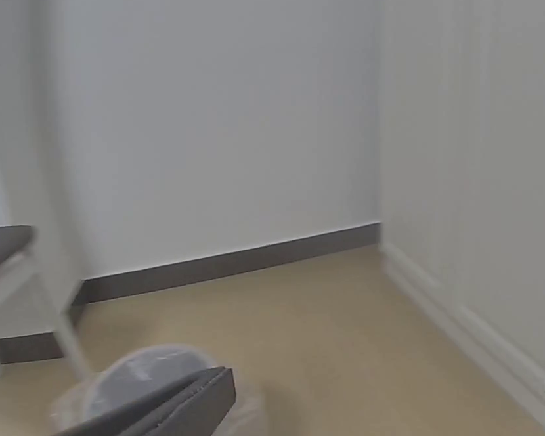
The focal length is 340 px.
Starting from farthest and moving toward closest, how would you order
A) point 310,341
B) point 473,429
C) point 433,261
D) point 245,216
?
1. point 245,216
2. point 310,341
3. point 433,261
4. point 473,429

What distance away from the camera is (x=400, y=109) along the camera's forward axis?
0.84 meters

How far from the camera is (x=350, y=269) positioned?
122.5 cm

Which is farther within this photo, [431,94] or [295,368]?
[295,368]

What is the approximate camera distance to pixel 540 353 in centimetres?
47.0

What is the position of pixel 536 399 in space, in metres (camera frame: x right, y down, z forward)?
(0.501, 0.387, 0.500)

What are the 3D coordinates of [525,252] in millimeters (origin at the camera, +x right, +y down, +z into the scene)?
(438, 67, 485)

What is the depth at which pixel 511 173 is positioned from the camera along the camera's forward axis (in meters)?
0.49

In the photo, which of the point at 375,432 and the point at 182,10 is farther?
the point at 182,10

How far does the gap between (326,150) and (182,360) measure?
2.781 ft

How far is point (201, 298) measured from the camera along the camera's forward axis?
1.18m

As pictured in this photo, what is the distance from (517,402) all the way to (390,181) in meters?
0.69

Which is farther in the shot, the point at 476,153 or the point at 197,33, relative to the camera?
the point at 197,33

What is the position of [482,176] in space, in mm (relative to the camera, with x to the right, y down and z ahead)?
(402, -81, 571)

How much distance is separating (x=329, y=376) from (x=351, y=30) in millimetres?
1065

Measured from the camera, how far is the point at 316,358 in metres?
0.85

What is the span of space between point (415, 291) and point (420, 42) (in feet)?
2.31

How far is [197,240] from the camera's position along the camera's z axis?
4.028 ft

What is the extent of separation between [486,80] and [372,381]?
2.335 feet

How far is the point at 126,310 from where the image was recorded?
3.821 feet

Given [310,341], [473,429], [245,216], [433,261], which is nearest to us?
[473,429]

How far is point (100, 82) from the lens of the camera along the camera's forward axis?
99.4 centimetres

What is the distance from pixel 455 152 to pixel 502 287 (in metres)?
0.31
